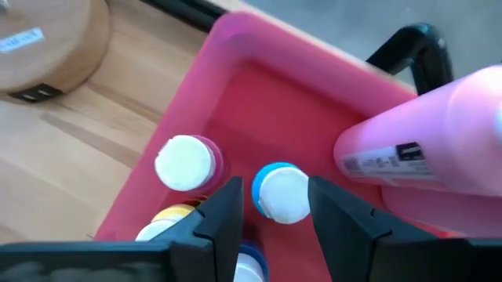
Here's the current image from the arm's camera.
If each object's y is its pixel distance from the top edge of the image, which is farther from zero, the round cap located at [248, 269] or the white cap located at [185, 157]? Answer: the round cap
Would a rightward swipe starting at the round cap located at [248, 269], as seen by the camera, head toward the tall pink bottle located at [426, 146]? Answer: yes
In standard image pixel coordinates, would the check x(the tall pink bottle located at [426, 146]) > x(the white cap located at [185, 157]) pass? Answer: yes
